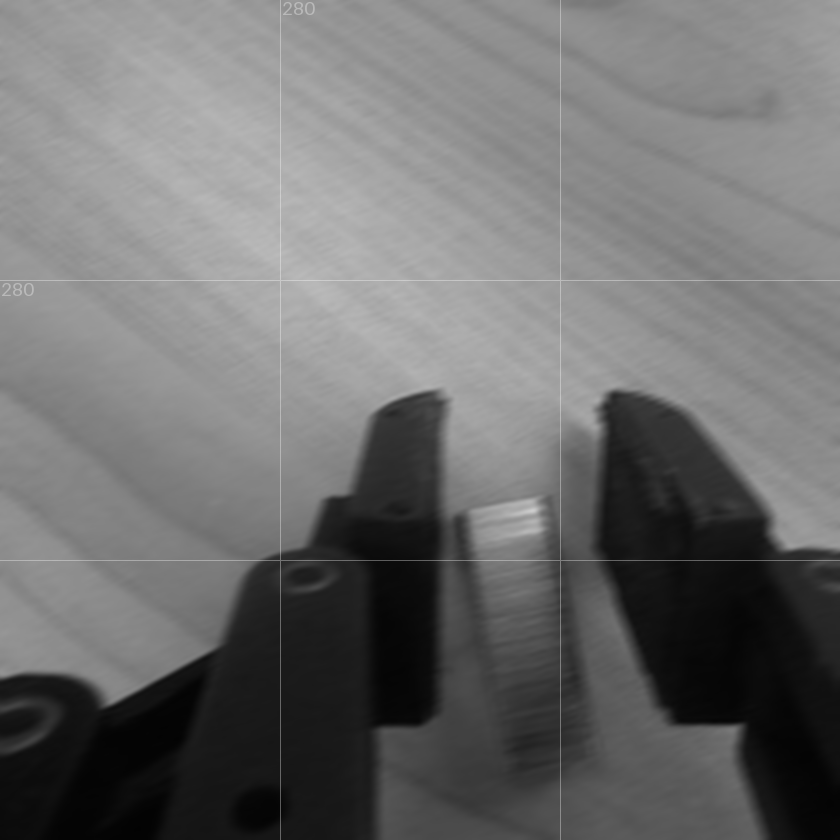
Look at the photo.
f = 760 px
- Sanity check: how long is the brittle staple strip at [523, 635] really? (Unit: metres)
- About 0.035 m
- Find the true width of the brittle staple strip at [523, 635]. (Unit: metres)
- About 0.012 m
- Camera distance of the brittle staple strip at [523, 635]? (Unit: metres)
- About 0.104 m
